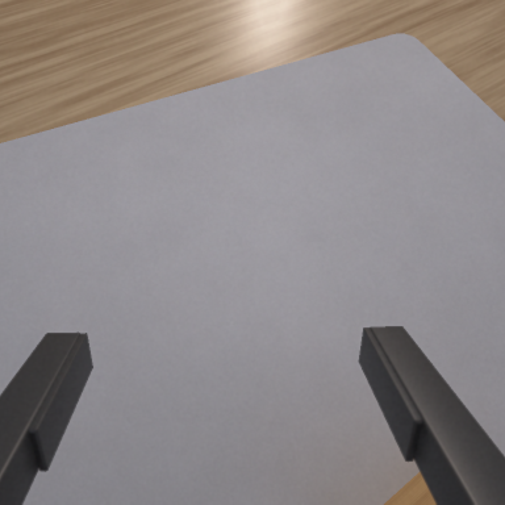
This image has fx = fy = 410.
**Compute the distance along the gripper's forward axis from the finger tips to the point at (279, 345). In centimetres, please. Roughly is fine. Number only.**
4

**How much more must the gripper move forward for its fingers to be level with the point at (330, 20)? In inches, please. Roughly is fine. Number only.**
8

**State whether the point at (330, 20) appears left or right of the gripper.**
right

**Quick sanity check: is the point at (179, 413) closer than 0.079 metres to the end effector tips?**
yes

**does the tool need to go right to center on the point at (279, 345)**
yes

